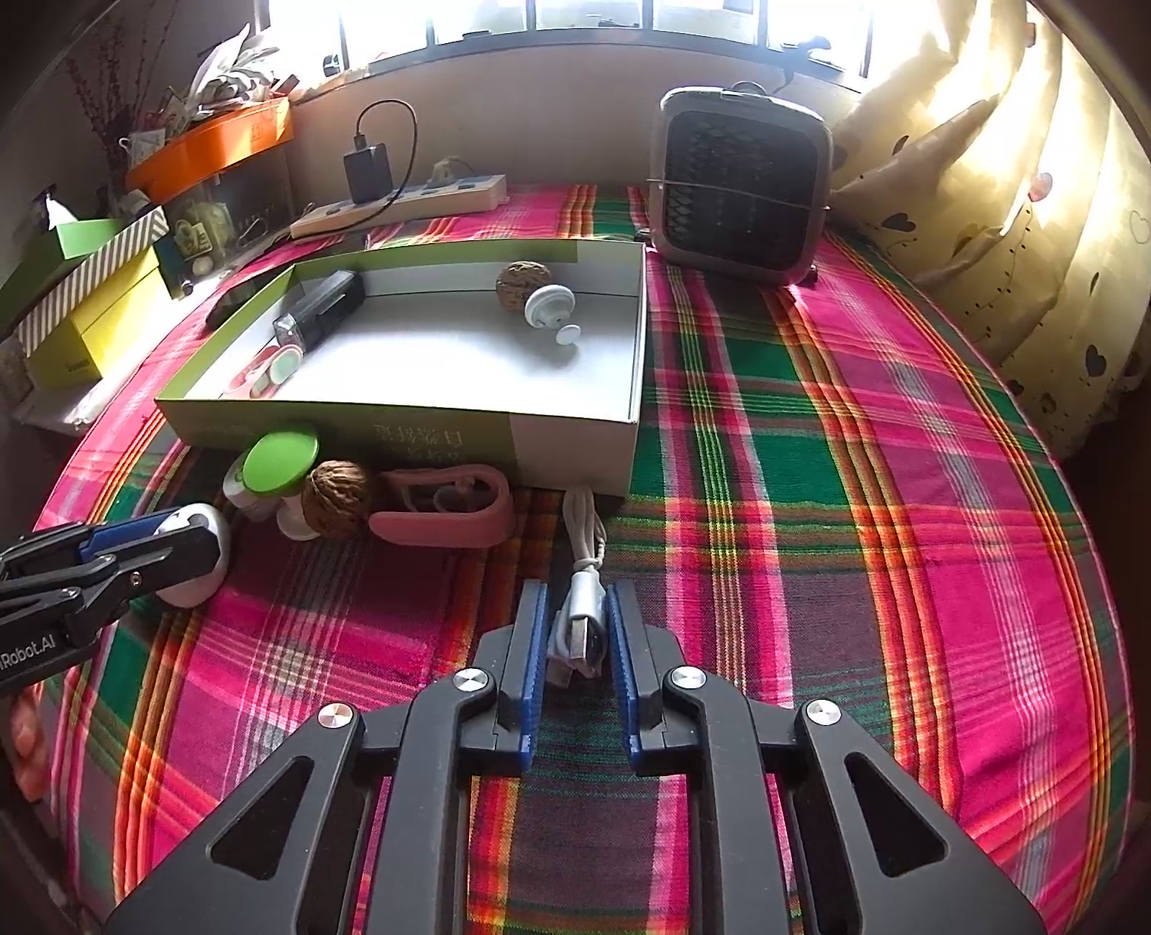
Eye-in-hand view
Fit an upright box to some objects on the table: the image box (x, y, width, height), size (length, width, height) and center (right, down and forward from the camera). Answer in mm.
pink plastic strap: [368, 465, 148, 83]; [47, 23, 17]; [-41, 15, 138] mm

